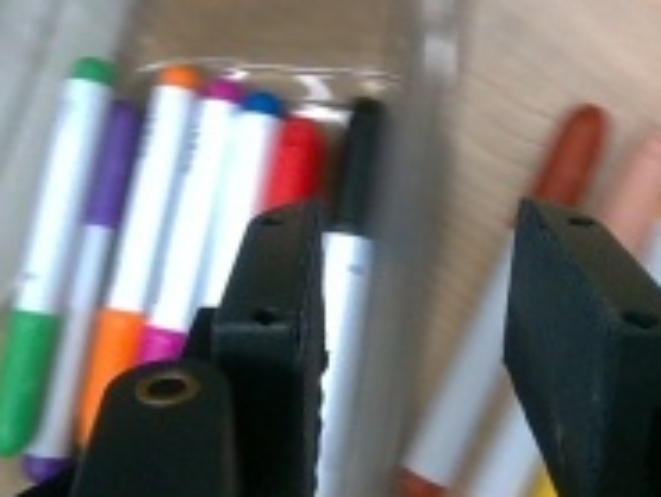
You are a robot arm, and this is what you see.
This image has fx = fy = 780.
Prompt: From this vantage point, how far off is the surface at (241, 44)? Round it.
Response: 29 cm

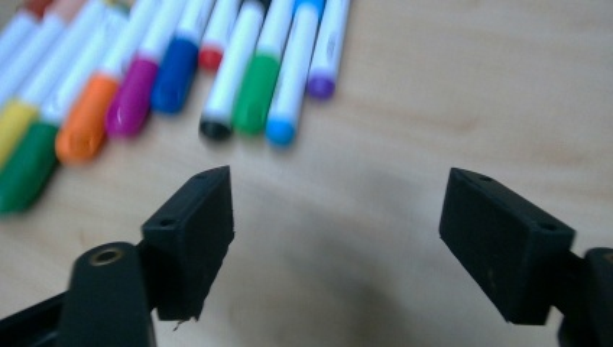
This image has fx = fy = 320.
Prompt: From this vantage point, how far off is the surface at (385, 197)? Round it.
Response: 14 cm

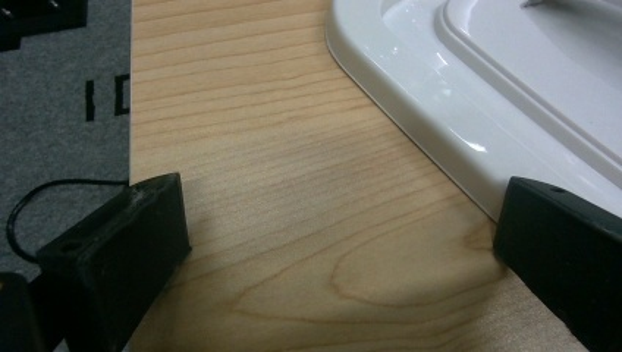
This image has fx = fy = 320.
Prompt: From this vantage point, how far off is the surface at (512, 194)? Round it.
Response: 8 cm

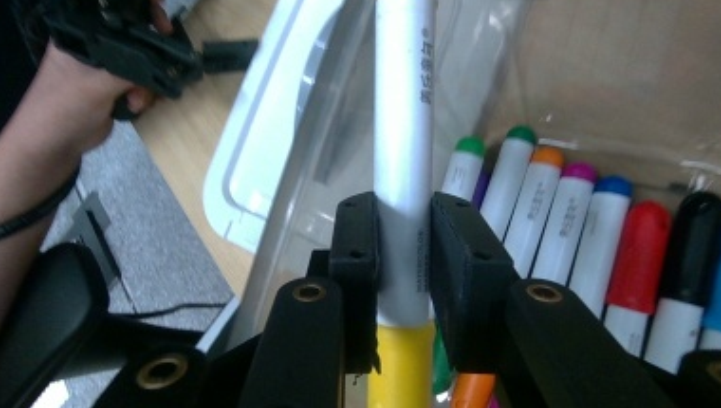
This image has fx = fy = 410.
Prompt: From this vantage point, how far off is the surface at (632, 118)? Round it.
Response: 20 cm

